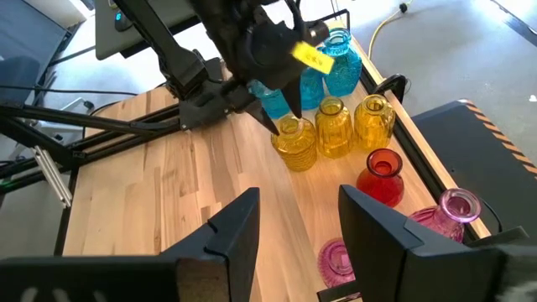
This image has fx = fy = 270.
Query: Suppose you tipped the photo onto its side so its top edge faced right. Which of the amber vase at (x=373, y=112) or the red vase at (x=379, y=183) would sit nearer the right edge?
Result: The amber vase.
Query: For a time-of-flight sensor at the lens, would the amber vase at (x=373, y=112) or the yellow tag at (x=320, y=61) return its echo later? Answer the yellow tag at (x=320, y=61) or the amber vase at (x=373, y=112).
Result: The amber vase.
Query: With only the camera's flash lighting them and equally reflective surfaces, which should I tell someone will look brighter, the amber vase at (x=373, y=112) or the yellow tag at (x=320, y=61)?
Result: The yellow tag.
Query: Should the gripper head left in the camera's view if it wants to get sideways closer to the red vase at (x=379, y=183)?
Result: No.
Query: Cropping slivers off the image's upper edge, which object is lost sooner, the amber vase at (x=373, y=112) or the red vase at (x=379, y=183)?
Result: The amber vase.
